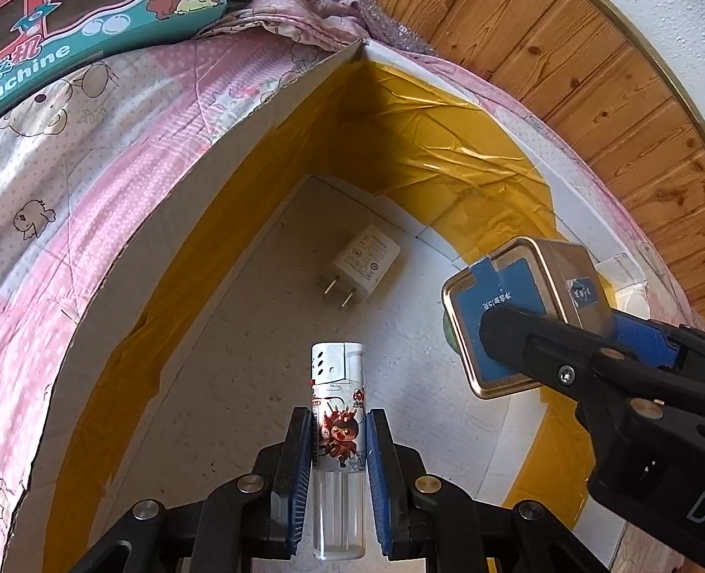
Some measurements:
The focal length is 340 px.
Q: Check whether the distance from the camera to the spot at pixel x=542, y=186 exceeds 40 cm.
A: no
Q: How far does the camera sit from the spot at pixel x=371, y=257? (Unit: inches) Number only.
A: 8.5
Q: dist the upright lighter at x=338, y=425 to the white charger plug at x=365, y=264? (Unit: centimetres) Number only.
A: 12.0
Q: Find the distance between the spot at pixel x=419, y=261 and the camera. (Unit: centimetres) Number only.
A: 25.4
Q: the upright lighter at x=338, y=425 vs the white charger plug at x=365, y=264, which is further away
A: white charger plug
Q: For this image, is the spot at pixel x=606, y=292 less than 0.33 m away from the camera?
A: yes
